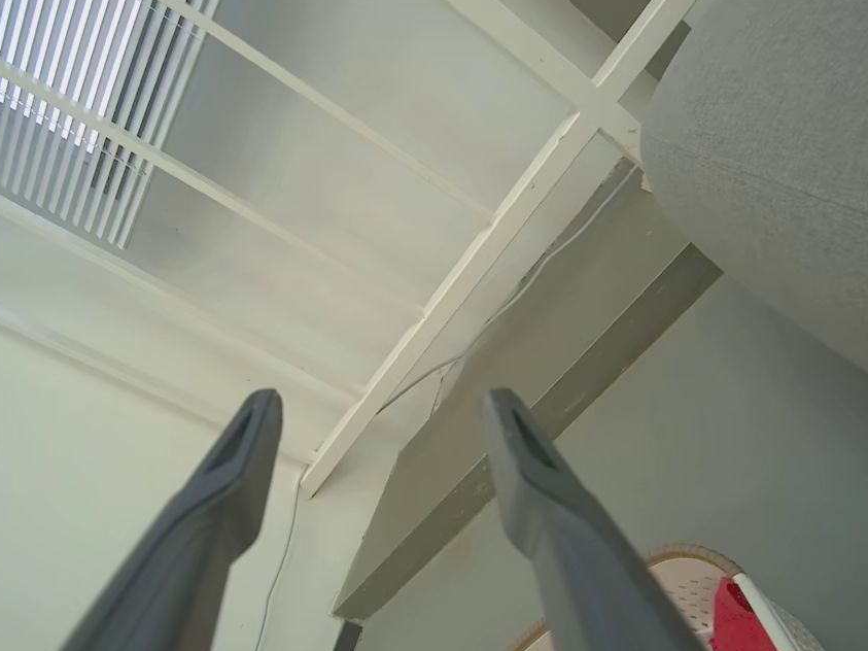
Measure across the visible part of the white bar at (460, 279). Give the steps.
True size ≈ 81.6 cm
Endpoints: (302, 485), (585, 118)
Apparent size = sqrt((585 - 302)^2 + (485 - 118)^2) = 463 px
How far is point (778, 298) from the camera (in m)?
0.349
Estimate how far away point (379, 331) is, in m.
1.135
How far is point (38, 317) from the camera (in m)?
0.946
